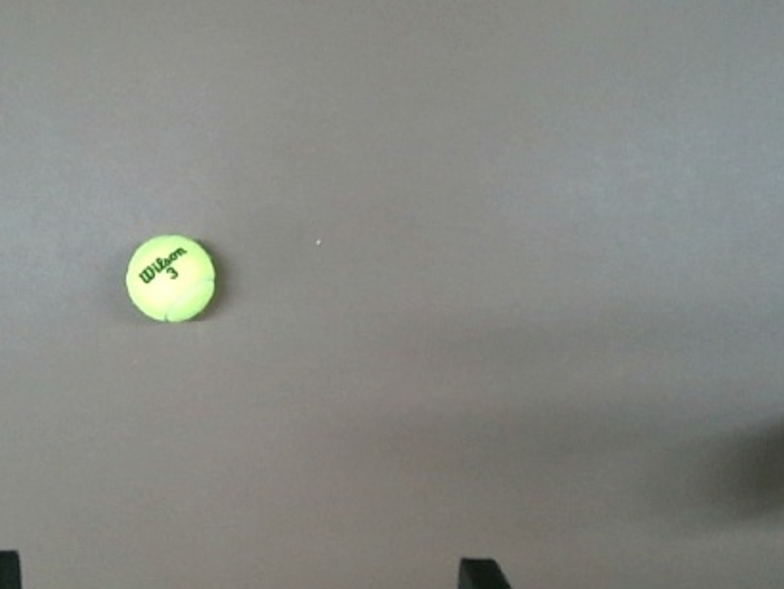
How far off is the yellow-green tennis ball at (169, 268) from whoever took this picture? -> Roughly 56.0 centimeters.
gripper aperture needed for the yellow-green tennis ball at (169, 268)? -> Roughly 6.6 centimeters.
